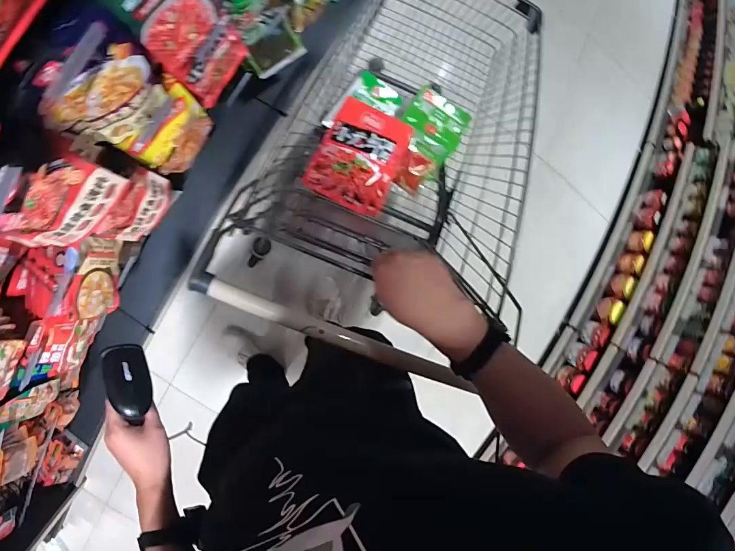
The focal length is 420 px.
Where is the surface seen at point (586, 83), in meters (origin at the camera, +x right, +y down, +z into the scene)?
(1.099, -0.915, 1.696)

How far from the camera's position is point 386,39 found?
3.382ft

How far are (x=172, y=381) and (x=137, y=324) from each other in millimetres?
269

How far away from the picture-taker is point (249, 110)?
1.310 meters

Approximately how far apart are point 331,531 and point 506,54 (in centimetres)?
110.8

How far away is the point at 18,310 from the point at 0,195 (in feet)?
1.466

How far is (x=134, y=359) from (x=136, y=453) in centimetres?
12.5

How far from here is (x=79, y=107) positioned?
47.9 centimetres

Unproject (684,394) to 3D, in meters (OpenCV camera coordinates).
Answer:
(1.008, 0.379, 0.999)

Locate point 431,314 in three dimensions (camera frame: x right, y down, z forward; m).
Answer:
(0.074, 0.045, 0.478)

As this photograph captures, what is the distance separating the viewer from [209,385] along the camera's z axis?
1450 millimetres

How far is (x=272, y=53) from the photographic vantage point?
105.7 cm

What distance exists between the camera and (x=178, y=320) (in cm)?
137.3

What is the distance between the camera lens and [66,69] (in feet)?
1.080

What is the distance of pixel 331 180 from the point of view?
1033 mm

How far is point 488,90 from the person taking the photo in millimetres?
1014
